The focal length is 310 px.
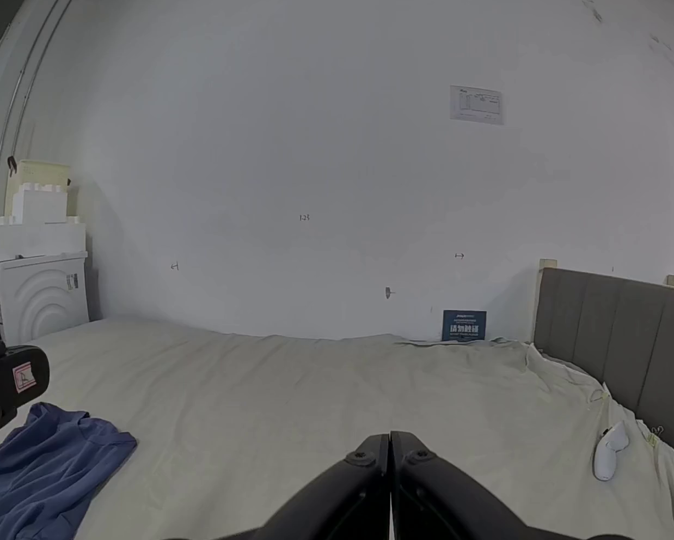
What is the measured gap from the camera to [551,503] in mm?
263

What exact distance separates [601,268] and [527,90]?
845 millimetres

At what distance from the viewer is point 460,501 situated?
0.179ft

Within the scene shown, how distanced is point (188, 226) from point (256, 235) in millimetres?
356

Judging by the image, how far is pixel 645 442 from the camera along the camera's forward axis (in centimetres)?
28.5

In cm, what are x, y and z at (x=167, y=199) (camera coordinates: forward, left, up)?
(134.1, 81.2, 34.2)

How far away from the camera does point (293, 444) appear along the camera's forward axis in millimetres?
482

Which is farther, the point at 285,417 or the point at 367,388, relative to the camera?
the point at 367,388

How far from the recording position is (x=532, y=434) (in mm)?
425

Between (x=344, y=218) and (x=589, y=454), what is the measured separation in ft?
3.521

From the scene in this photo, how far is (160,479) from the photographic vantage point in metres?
0.362

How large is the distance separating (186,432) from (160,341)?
651mm

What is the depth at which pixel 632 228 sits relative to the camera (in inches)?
37.27

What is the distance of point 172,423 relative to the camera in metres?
0.519

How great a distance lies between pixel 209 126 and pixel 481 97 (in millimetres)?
1177

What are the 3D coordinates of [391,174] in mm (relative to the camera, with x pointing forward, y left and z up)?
(1153, -200, 371)

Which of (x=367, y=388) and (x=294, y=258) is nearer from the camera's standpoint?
(x=367, y=388)

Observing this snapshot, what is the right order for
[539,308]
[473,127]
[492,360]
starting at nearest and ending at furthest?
1. [492,360]
2. [539,308]
3. [473,127]

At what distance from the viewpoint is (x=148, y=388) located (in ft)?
2.150

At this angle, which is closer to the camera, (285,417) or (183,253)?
(285,417)

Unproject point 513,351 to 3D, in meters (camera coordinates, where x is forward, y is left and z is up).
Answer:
(0.881, -0.579, -0.266)

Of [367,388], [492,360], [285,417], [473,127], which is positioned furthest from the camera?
[473,127]

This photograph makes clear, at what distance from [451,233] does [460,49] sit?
0.825 m
